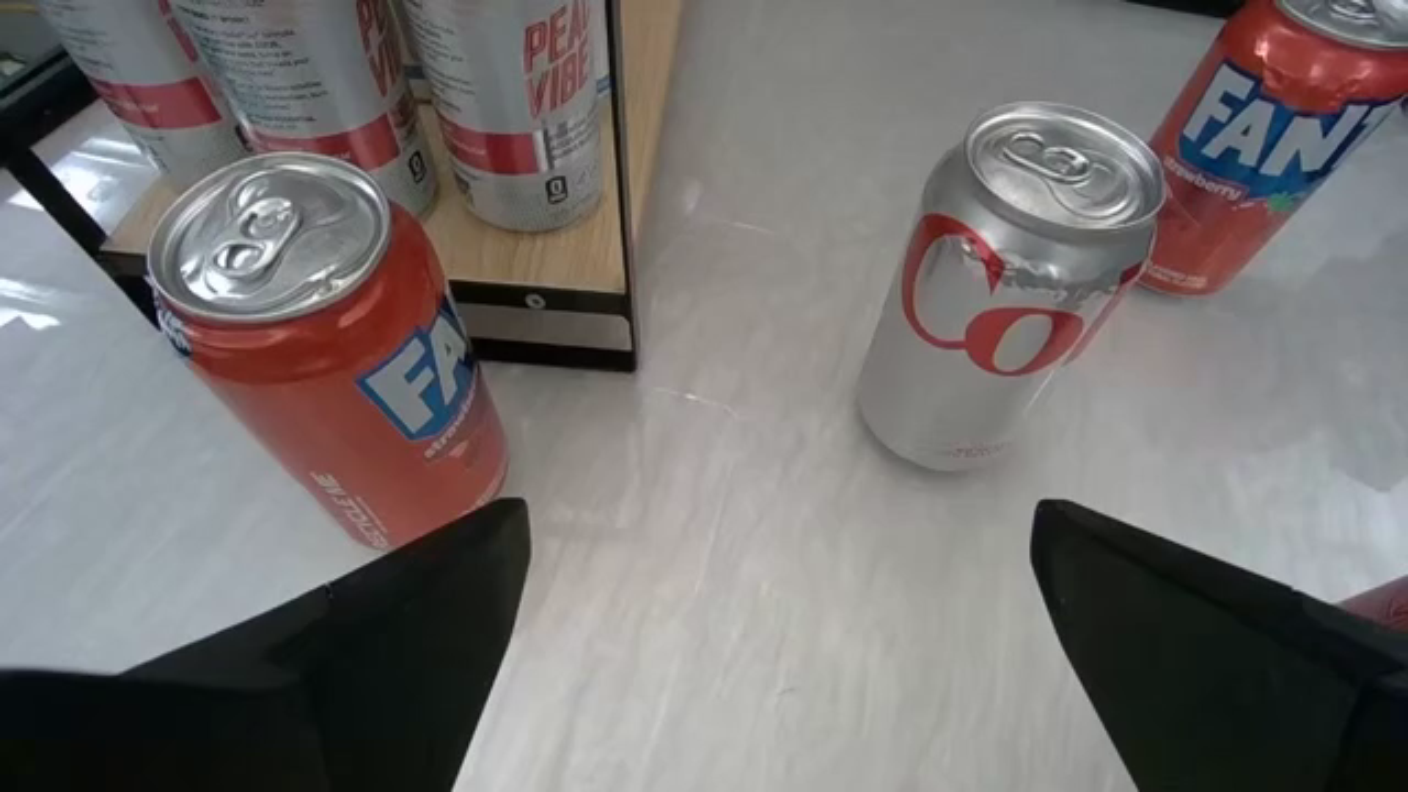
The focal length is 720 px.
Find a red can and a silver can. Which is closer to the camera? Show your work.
Red can: at (304, 306), depth ≈ 15.2 cm
Silver can: at (1043, 194), depth ≈ 18.7 cm
Compare the depths: 15.2 < 18.7
Answer: red can
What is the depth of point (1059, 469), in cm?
28.2
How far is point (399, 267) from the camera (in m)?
0.168
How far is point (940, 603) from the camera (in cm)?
25.0
